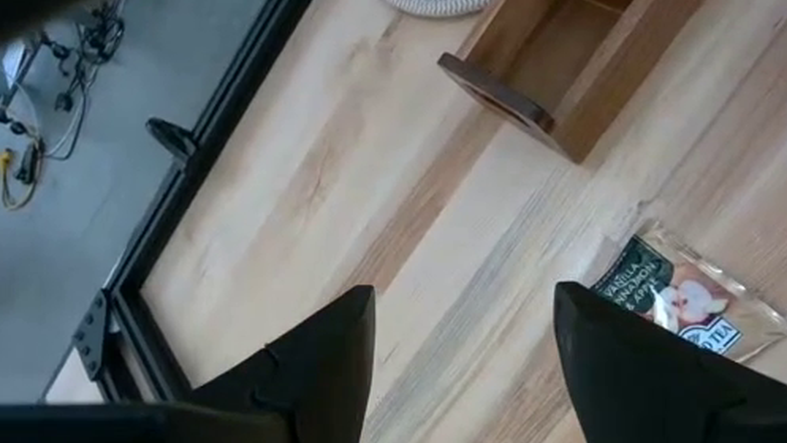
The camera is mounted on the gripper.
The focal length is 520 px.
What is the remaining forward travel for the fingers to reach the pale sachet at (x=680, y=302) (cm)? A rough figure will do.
12
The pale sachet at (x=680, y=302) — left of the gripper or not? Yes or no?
No.
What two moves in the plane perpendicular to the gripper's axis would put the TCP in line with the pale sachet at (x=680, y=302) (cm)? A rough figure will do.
right: 11 and down: 6
